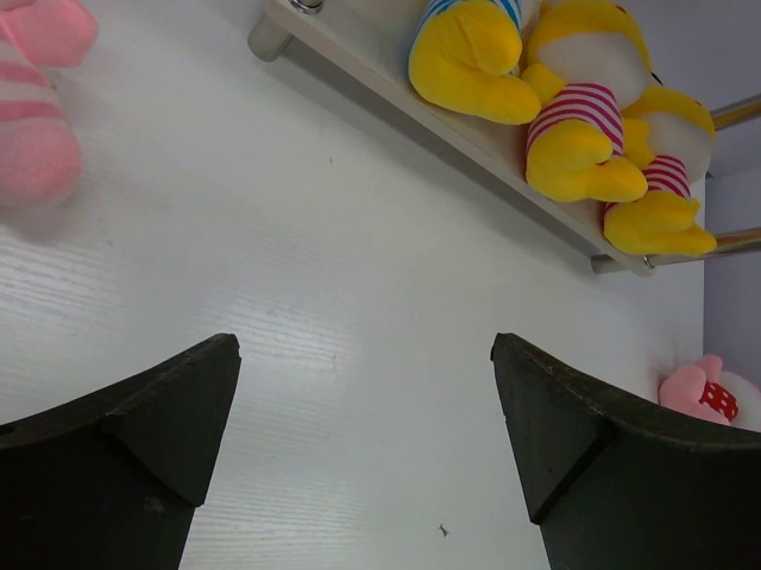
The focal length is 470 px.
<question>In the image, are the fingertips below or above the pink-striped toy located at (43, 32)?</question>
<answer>below</answer>
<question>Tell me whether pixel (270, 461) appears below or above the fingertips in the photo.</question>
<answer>below</answer>
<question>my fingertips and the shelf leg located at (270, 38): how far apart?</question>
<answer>around 0.269 metres</answer>
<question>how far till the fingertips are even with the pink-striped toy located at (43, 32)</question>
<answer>around 0.141 metres</answer>
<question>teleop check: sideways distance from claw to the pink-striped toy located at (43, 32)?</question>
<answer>left by 0.147 metres</answer>
